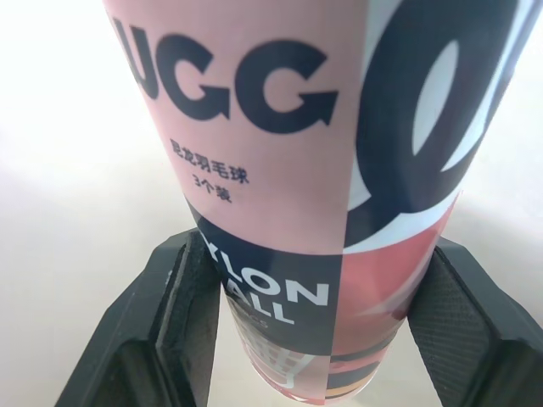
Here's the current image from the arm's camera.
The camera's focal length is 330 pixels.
> camera to point x=483, y=282 distance pls
Around 0.064 m.
> Distance from camera: which is greater, point x=219, y=275 or point x=273, y=225?
Point x=219, y=275 is more distant.
> Is the gap between the camera and point x=155, y=267 smaller than 0.04 m?
No
> What depth does the camera see point x=217, y=306 at?
0.082 m from the camera.
> Judging from the image, how far is point x=483, y=282 from point x=217, y=306?
0.058 m
> Quick sanity check: point x=277, y=283 more than 0.08 m out from the camera?
No
